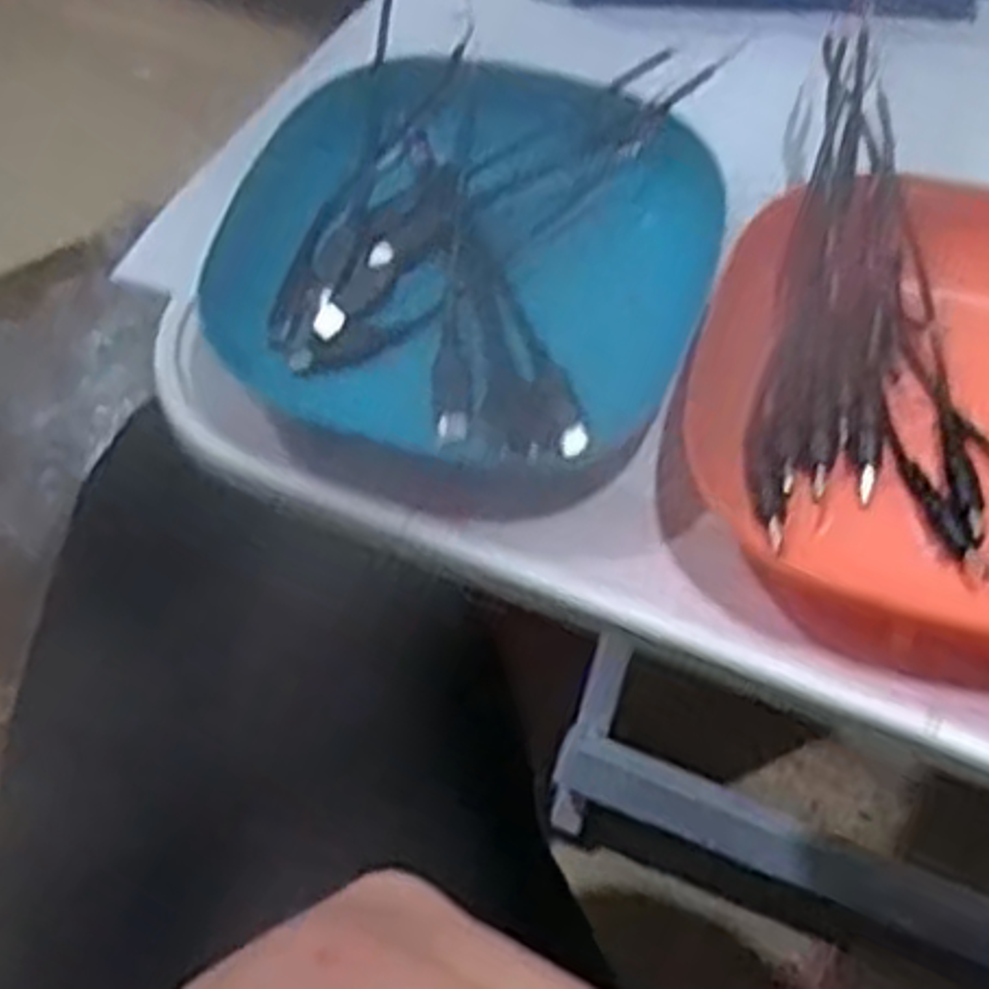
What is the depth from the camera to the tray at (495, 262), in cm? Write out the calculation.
Opposite edges: (201, 269), (718, 265)
Physical span across the view ≈ 15.3 cm
Span in the image = √((718 - 201)² + (269 - 265)²) = 517 px
Focal length ≈ 1440 px
Depth = focal length · physical span / span in the image = 1440 · 15.3 / 517 = 42.6 cm
